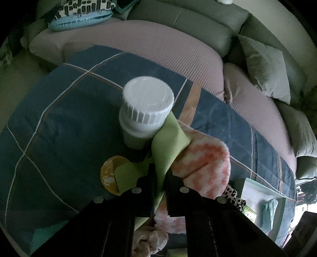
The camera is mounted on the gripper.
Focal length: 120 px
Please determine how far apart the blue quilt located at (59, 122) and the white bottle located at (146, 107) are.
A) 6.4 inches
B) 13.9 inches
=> A
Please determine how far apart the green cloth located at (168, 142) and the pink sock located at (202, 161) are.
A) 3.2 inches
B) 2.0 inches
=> B
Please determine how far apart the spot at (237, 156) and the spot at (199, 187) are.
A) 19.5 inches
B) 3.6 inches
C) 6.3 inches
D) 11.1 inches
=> C
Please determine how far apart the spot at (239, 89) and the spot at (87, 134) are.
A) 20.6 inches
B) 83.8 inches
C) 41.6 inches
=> A
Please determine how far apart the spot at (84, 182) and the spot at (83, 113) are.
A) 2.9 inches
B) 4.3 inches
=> B
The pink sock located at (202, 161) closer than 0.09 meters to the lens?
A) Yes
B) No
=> B
